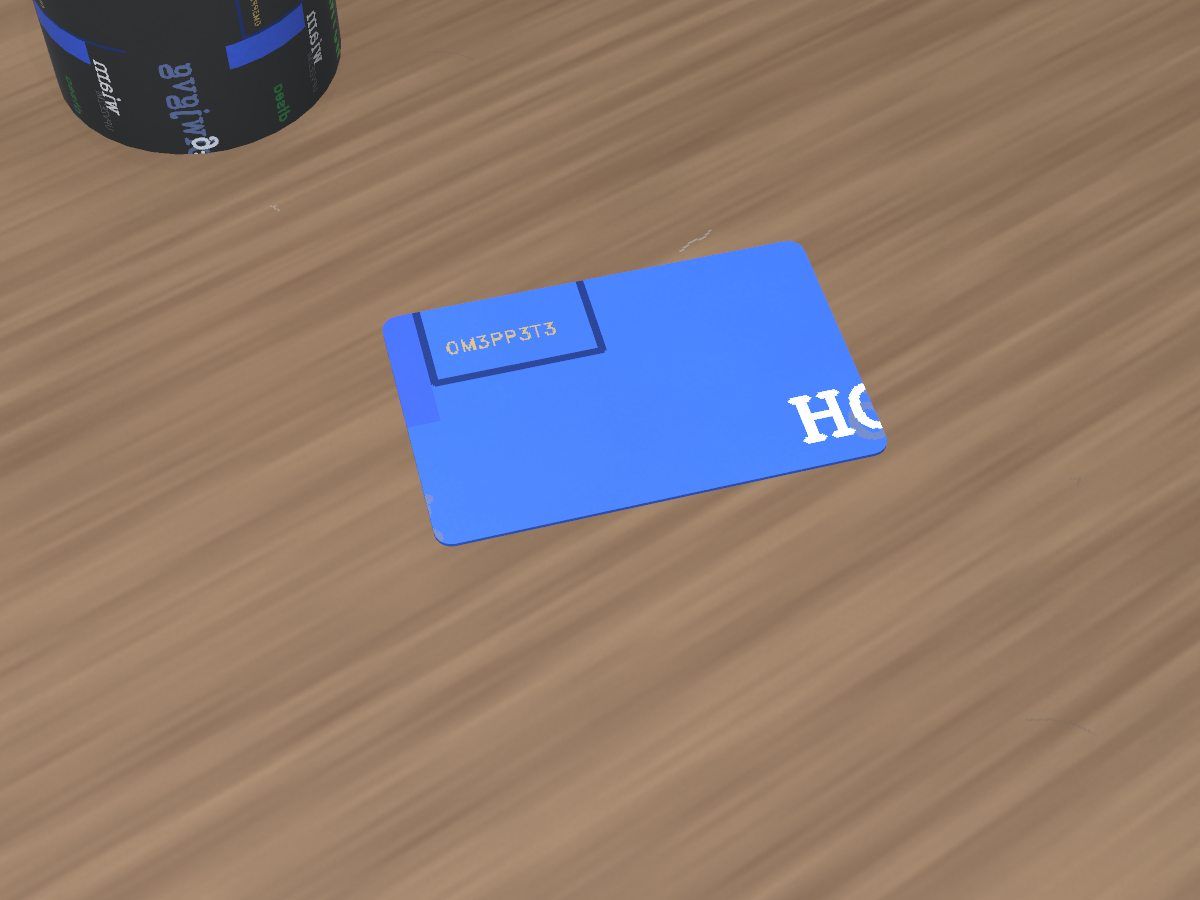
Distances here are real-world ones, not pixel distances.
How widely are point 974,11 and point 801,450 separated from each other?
0.131 m

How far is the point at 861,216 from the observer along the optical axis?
1.221 feet

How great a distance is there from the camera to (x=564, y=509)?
32.9cm

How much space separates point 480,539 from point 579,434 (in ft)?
0.095

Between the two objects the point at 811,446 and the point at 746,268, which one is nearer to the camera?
the point at 811,446

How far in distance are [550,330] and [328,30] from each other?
82mm

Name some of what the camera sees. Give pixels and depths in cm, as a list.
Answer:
- card (626, 391): 34.4 cm

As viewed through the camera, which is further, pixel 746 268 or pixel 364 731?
pixel 746 268

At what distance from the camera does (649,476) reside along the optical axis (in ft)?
1.093

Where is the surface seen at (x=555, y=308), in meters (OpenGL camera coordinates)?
(-0.009, 0.028, -0.356)

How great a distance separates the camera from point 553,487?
0.331m

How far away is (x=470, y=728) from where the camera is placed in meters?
0.304

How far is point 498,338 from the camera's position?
351 millimetres

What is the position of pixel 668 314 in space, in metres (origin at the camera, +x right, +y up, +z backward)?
(0.013, 0.026, -0.355)

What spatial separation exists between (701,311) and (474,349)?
45mm

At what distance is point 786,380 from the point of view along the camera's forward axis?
34.6cm

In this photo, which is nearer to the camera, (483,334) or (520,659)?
(520,659)

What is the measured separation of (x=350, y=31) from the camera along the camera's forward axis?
15.82 inches
